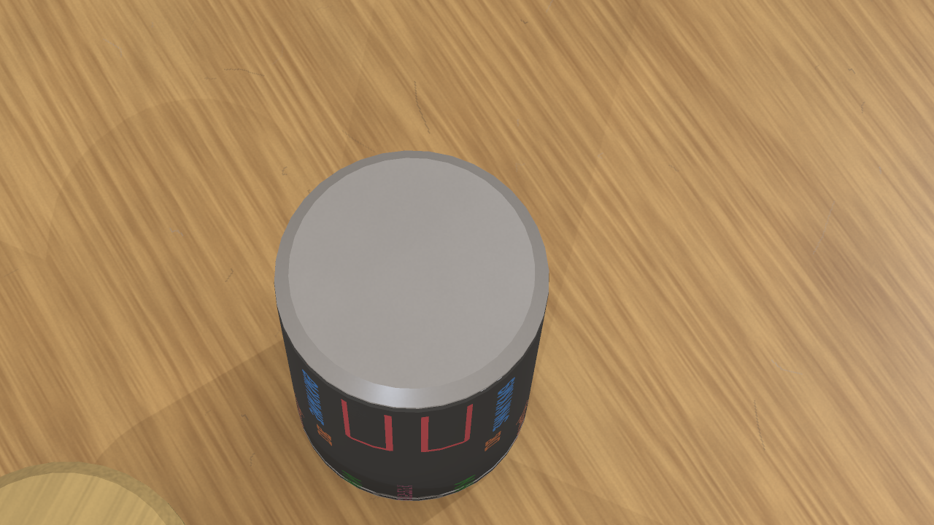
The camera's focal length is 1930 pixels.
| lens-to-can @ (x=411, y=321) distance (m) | 0.511 |
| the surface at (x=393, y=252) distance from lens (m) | 0.517 |
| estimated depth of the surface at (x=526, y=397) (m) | 0.576 |
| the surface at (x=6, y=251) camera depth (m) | 0.632 |
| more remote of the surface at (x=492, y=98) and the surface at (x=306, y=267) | surface at (x=492, y=98) |
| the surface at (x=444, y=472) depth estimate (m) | 0.573 |
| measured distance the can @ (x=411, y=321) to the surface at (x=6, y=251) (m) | 0.183 |
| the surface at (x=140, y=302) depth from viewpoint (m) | 0.627 |
